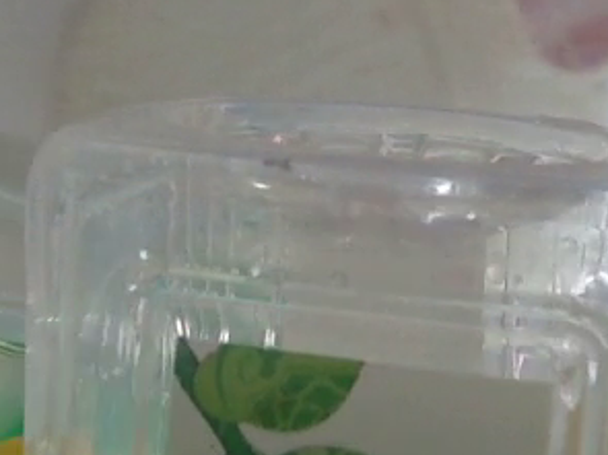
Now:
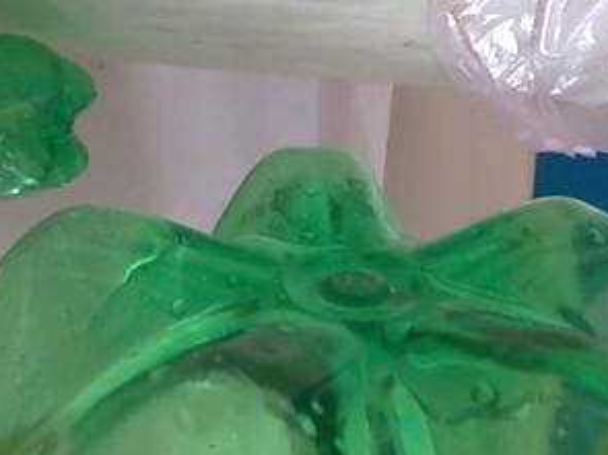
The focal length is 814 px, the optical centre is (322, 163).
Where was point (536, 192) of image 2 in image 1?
out of view
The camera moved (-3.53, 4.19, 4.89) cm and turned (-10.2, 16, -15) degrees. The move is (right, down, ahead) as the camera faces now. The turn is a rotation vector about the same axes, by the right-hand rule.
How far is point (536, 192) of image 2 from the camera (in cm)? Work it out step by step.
Same point in image 1: out of view, so can't triangulate
Depth ~ 76.3 cm
